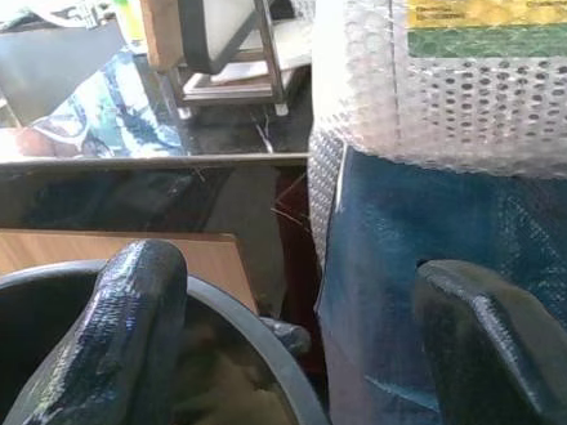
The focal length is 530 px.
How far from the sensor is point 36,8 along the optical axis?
92.3 centimetres

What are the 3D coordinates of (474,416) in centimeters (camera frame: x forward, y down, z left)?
(7.8, 3.0, -2.8)

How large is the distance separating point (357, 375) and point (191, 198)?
8.83 inches

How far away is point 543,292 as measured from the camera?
309mm

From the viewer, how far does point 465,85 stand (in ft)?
0.781

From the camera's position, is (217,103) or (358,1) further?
(217,103)

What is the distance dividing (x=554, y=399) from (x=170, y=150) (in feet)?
1.494

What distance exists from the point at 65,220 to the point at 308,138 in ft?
1.024

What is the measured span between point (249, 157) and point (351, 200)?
123 mm

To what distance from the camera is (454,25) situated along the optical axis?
0.220 m

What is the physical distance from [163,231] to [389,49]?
36.7 centimetres

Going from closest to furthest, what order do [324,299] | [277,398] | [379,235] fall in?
[277,398]
[379,235]
[324,299]

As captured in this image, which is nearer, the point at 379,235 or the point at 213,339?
the point at 213,339

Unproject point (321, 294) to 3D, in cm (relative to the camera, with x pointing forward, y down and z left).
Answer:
(51.9, 8.2, -3.7)

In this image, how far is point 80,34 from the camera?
0.883 m

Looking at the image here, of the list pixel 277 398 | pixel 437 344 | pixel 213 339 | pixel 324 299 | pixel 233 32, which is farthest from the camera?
pixel 324 299

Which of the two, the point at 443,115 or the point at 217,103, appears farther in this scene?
the point at 217,103

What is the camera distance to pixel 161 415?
0.074m

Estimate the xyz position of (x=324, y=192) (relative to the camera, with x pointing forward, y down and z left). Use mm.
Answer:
(405, -15, -31)

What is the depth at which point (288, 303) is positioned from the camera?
572 millimetres

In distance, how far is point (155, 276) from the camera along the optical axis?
0.080 metres

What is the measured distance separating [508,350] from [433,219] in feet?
0.819

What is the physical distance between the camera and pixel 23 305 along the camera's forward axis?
0.278 m
